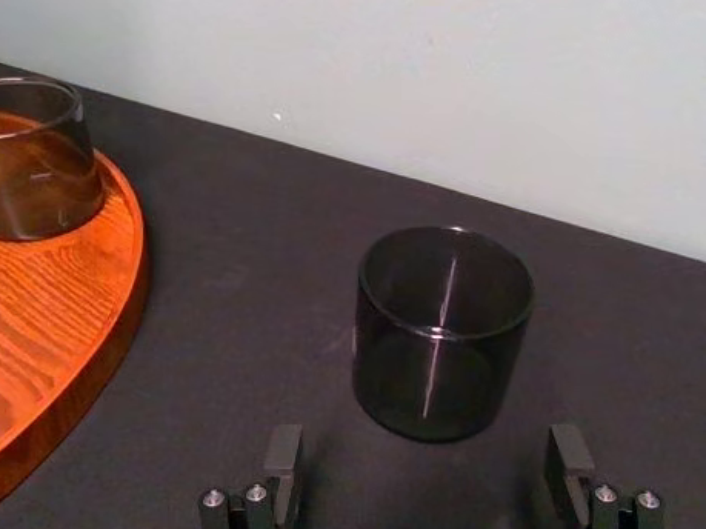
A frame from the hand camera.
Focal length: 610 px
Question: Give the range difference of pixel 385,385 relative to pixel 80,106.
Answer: Around -0.084 m.

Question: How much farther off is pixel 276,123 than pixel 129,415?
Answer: Around 0.190 m.

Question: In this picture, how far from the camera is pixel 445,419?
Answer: Around 0.226 m.

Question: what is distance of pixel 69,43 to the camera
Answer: Around 0.475 m.

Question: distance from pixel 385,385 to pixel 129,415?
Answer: Around 0.101 m.

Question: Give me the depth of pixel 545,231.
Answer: Around 0.358 m.

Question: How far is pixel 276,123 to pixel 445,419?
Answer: Around 0.275 m.

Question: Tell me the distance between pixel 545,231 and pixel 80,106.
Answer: Around 0.262 m.

